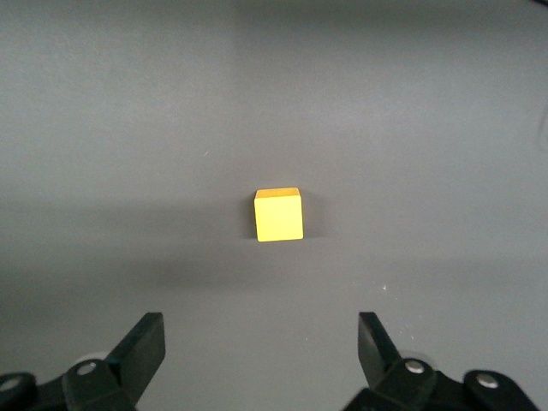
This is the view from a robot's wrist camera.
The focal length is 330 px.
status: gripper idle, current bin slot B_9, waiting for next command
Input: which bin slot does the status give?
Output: Bin slot B_9
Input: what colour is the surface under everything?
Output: The surface is grey.
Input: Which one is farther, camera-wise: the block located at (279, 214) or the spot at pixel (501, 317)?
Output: The spot at pixel (501, 317)
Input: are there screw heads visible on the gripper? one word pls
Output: Yes
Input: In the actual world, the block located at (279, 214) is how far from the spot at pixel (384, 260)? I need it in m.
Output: 0.163 m
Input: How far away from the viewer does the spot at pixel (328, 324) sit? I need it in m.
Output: 0.448 m
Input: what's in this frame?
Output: A small yellow block sits on a plain grey surface, with two black gripper fingers at the bottom of the view.
